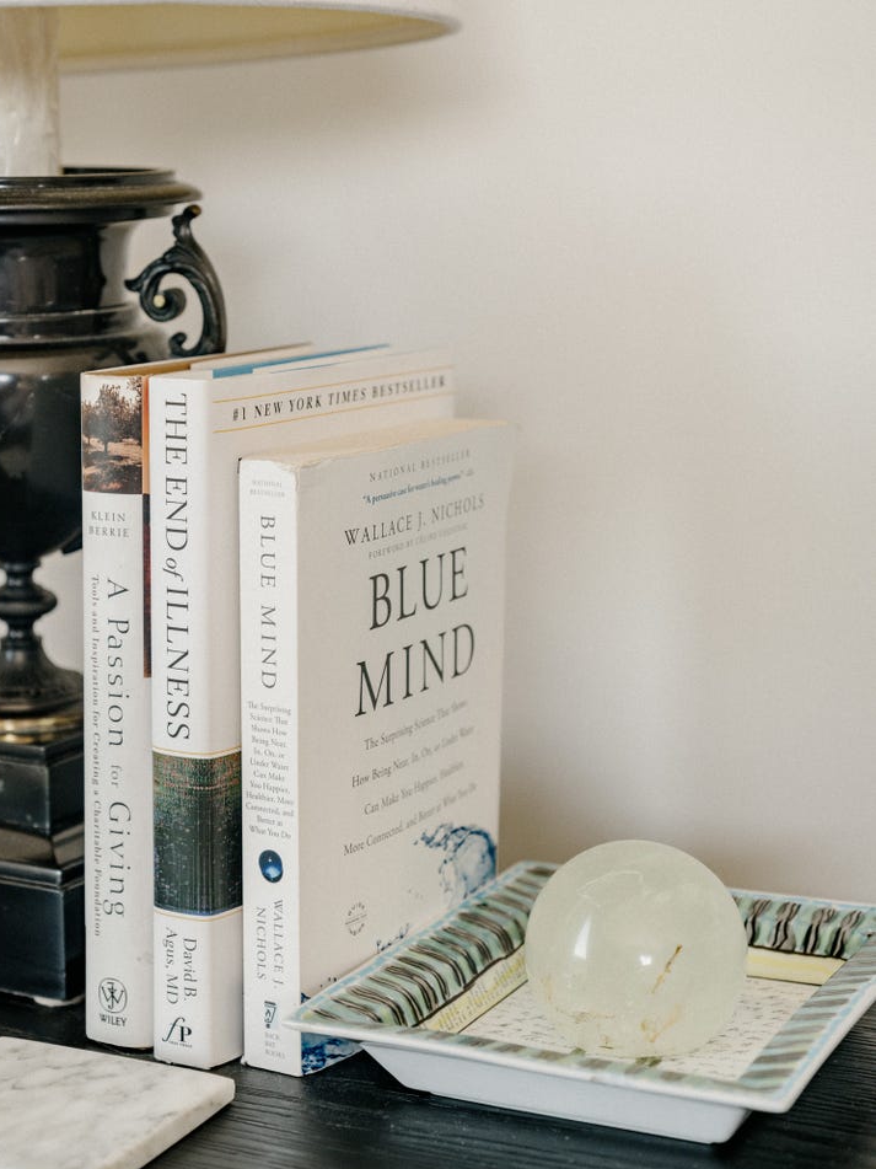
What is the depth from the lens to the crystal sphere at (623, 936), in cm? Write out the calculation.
Edge pixels: (524, 949), (748, 949)
Physical size parallel to the image plane ≈ 9.2 cm
Size in pixels = 748 - 524 = 224 px
Focal length ≈ 1770 px
Depth = focal length · physical size / size in pixels = 1770 · 9.2 / 224 = 72.7 cm
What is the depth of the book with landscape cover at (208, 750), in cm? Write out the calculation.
Edge pixels: (235, 367), (235, 1058)
Physical size parallel to the image plane ≈ 30.2 cm
Size in pixels = 1058 - 367 = 691 px
Depth = focal length · physical size / size in pixels = 1770 · 30.2 / 691 = 77.4 cm
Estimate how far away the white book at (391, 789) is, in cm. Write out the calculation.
Edge pixels: (334, 441), (338, 1062)
Physical size parallel to the image plane ≈ 28.0 cm
Size in pixels = √((338 - 334)² + (1062 - 441)²) = 621 px
Depth = focal length · physical size / size in pixels = 1770 · 28.0 / 621 = 79.8 cm
